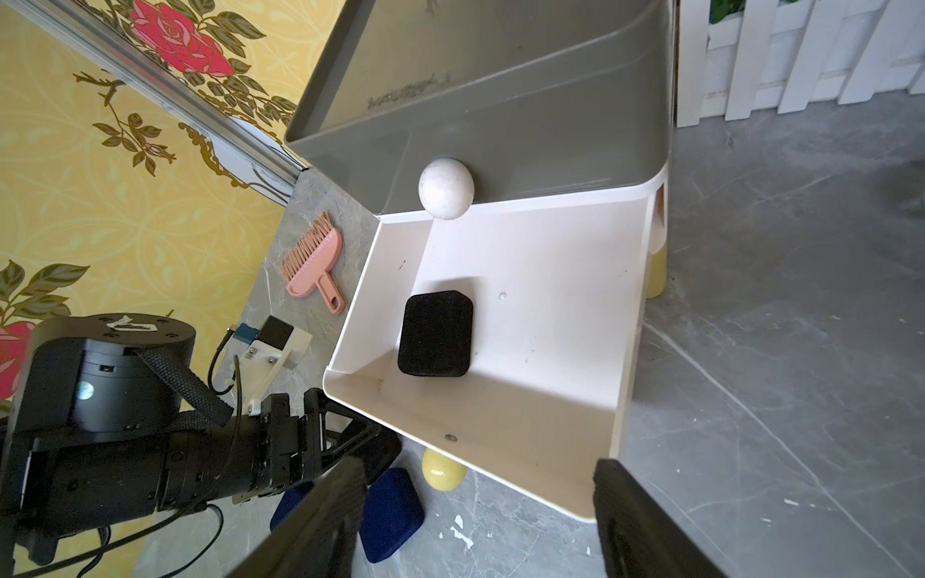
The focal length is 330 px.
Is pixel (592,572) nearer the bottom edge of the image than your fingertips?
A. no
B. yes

B. yes

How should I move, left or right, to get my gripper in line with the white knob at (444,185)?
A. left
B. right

A. left

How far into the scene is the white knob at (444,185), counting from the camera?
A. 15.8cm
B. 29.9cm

A. 15.8cm

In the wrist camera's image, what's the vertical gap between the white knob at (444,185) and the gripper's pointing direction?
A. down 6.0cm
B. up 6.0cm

B. up 6.0cm

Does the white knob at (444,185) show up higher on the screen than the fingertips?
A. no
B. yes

B. yes

